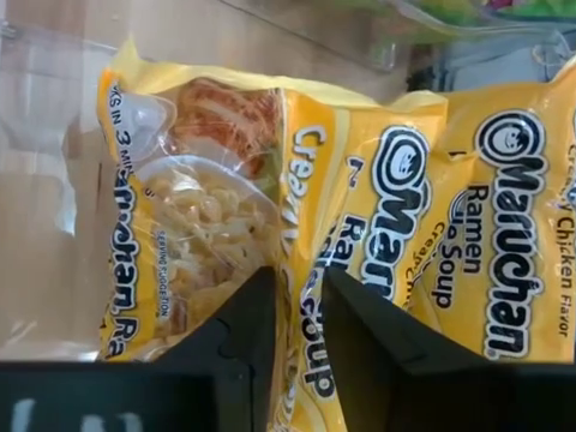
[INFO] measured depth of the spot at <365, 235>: 11.8 cm
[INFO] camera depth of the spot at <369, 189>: 11.8 cm
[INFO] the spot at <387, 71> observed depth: 25.6 cm
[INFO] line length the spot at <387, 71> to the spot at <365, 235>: 17.5 cm
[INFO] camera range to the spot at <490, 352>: 16.0 cm
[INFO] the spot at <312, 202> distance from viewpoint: 10.7 cm
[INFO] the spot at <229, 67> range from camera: 19.1 cm
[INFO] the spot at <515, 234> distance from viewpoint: 16.1 cm
